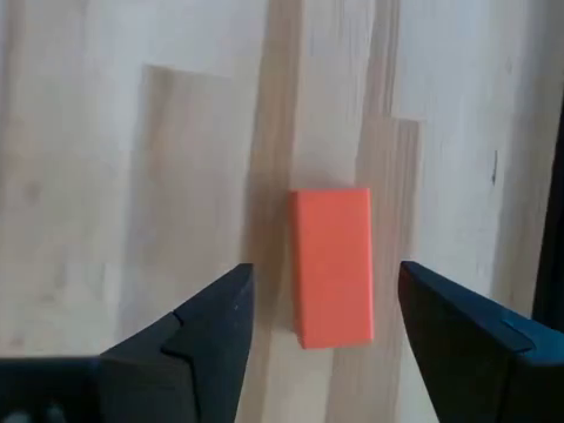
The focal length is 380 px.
how far forward along the approach axis is the red-orange bar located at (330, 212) relative to the finger tips
A rough figure will do. Reply in plain English.
=> About 39 millimetres, forward only.
Teleop check: in the wrist view, should I jog up or down to line up with the red-orange bar, and how far? A rough figure will do. Reply in plain English.
=> It's 5 millimetres up.
